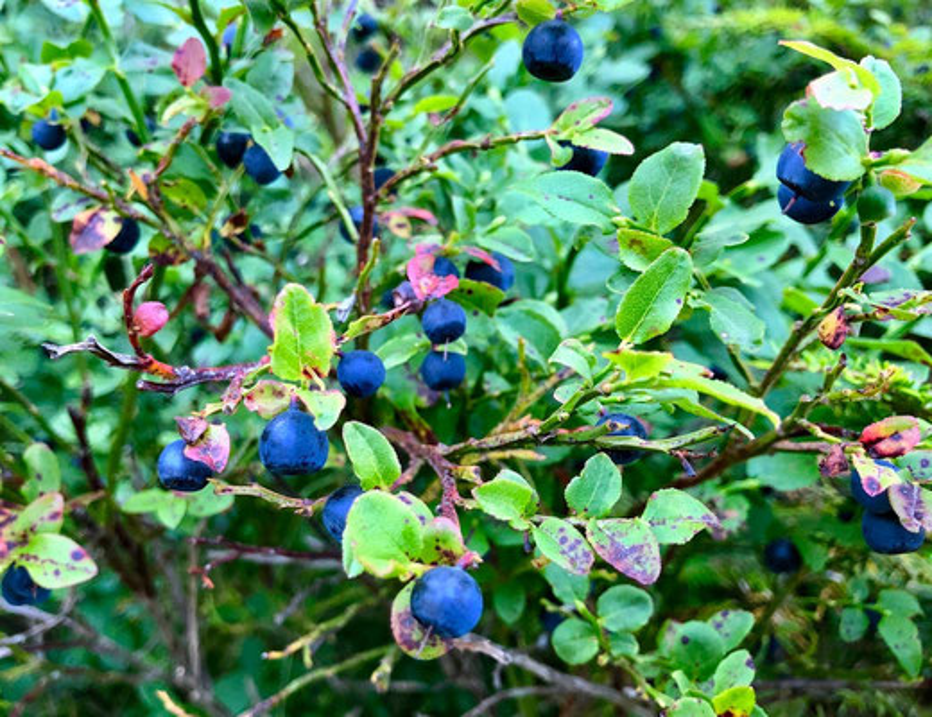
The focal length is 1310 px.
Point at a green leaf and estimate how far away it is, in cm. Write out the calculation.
Pixel: (572, 198)
Opposite edges: (517, 185), (617, 212)
Size in the image = √((617 − 517)² + (212 − 185)²) = 104 px
Actual size ≈ 1.4 cm
Depth = focal length × actual size ÷ size in the image = 1310 × 1.4 ÷ 104 = 17.6 cm
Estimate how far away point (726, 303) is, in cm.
17.4
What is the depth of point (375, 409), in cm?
20.3
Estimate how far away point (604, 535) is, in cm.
15.9
